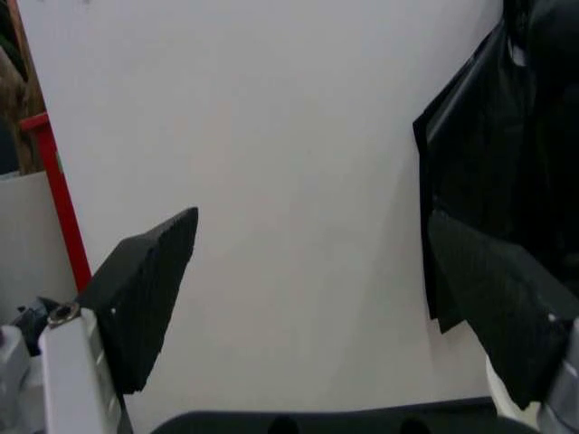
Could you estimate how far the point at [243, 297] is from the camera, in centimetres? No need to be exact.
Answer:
55
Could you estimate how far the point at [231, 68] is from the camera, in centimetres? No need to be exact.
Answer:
47
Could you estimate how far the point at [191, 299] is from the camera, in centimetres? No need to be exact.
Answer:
56
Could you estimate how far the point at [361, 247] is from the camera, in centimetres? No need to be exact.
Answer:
52
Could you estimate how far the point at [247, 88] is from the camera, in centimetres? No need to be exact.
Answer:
48
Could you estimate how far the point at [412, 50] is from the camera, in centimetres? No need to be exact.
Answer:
45
